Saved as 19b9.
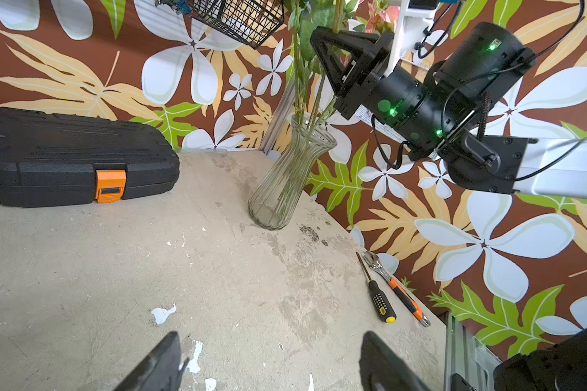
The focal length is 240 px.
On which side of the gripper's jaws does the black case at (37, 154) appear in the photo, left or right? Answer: Left.
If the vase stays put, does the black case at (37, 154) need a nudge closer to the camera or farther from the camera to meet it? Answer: Farther.
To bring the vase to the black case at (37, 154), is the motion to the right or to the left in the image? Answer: Left.
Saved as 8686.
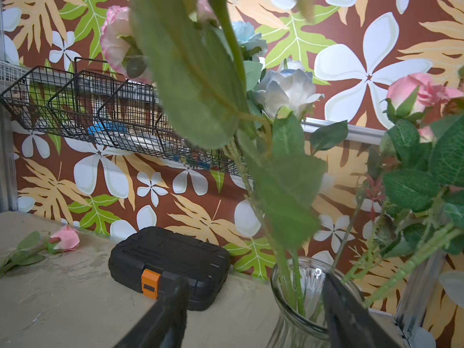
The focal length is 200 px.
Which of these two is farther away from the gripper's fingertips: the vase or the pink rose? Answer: The pink rose.
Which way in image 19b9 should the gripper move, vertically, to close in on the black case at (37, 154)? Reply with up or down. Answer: Up.
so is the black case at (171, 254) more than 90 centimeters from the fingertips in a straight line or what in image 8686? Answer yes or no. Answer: No.
